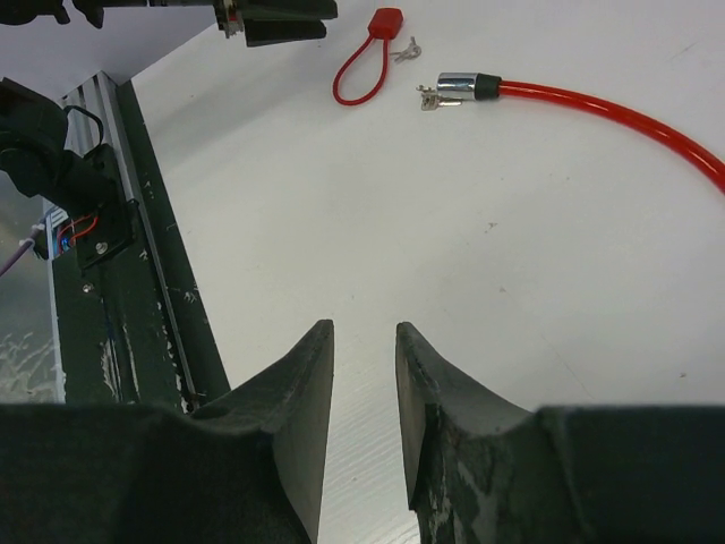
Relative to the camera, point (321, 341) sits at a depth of 121 mm.
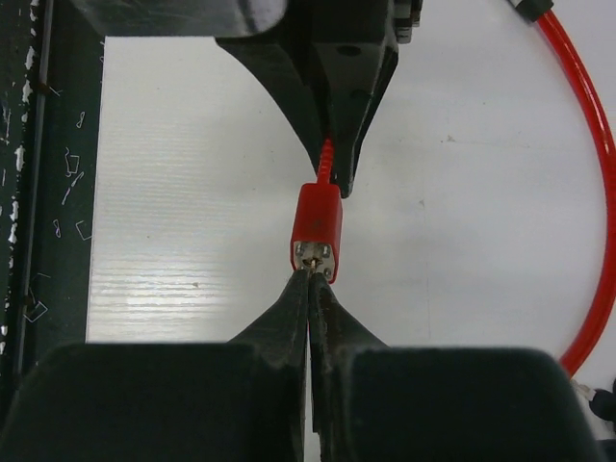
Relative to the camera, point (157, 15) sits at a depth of 69 mm.
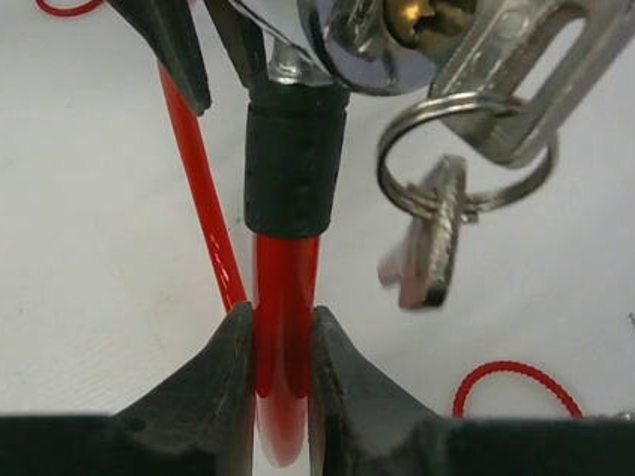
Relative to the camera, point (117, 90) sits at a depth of 395 mm.
